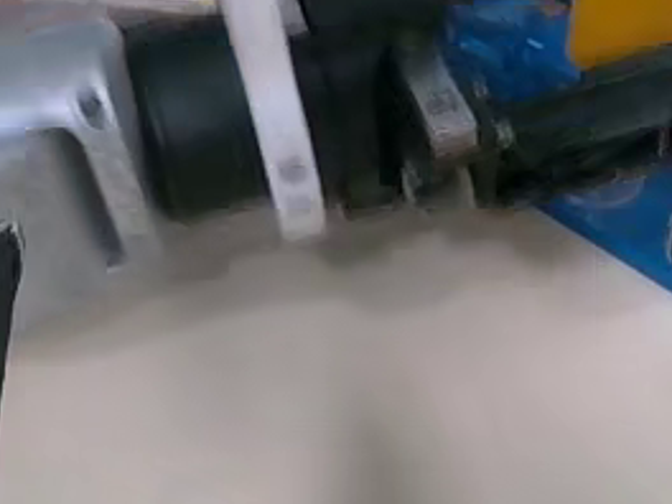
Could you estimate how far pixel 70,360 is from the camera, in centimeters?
22.8 cm
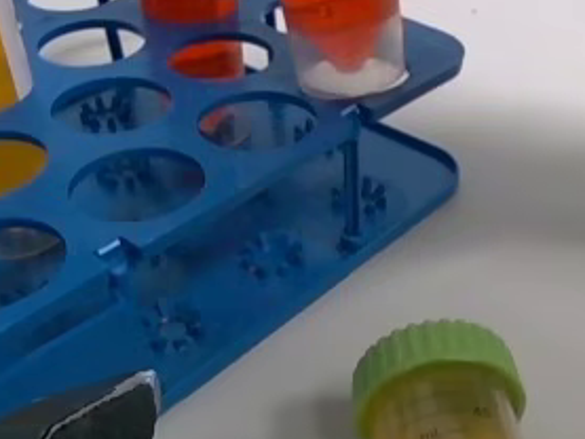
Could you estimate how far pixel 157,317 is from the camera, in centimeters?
20.8 cm
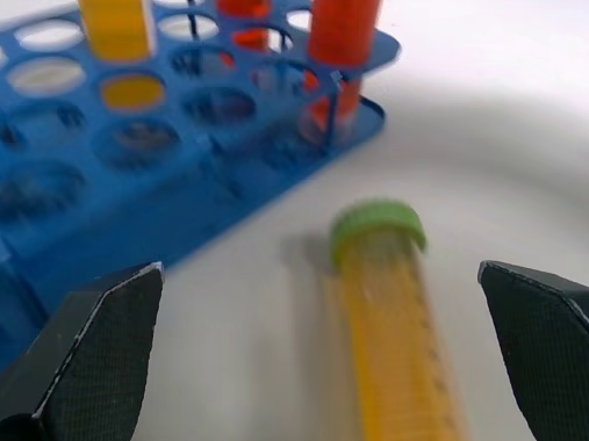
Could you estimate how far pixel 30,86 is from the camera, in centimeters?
18.7 cm
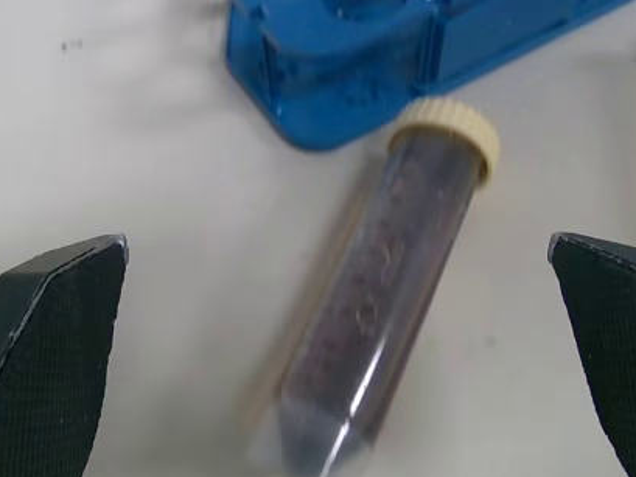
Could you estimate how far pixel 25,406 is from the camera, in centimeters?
6.5 cm
